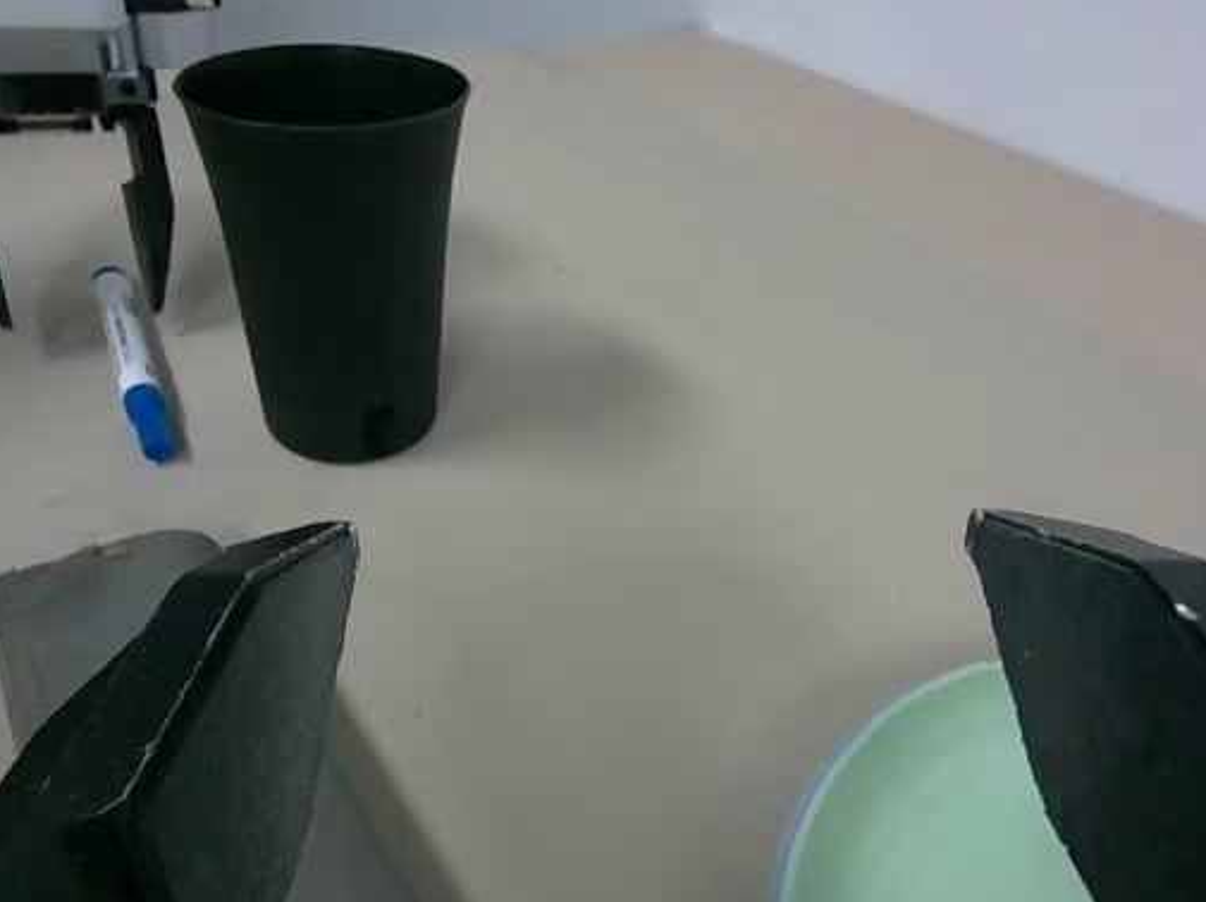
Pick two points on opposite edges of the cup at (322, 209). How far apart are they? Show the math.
Physical size: about 12.8 cm
Edges: (322, 46), (322, 461)
Size in pixels = 461 - 46 = 415 px
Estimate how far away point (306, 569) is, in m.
0.090
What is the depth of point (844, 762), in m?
0.193
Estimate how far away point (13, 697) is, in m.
0.192
